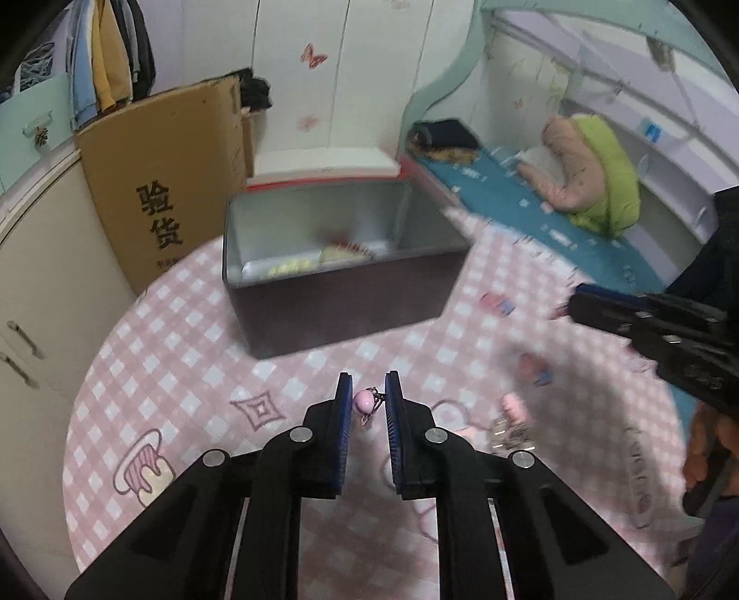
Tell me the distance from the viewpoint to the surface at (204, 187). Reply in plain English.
Roughly 62.4cm from the viewpoint.
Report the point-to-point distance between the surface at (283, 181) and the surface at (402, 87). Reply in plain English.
Just about 80.4cm.
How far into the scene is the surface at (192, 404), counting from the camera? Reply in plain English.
I'd say 14.5cm.
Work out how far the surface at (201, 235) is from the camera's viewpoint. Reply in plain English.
Estimated at 72.8cm.
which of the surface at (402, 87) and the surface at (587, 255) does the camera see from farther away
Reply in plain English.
The surface at (402, 87) is more distant.
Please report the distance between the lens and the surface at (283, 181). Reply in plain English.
Approximately 108.1cm.
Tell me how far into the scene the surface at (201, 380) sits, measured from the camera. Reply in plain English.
About 15.7cm from the camera.
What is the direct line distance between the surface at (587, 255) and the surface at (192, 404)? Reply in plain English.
Around 130.6cm.
